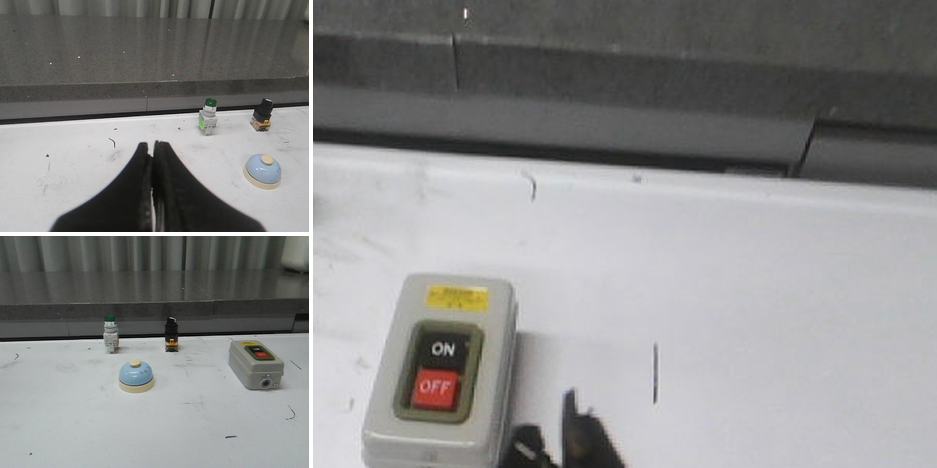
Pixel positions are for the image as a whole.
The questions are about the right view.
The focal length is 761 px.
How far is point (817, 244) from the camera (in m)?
0.466
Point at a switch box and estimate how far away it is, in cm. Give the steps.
Location: (439, 385)
Opposite edges: (375, 380), (506, 394)
Span in the image = sqrt((506 - 375)^2 + (394 - 380)^2) = 132 px
Actual span ≈ 5.9 cm
Depth = focal length * actual span / span in the image = 761 * 5.9 / 132 = 34.0 cm
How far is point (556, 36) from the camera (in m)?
0.446
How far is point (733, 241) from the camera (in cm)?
46.7
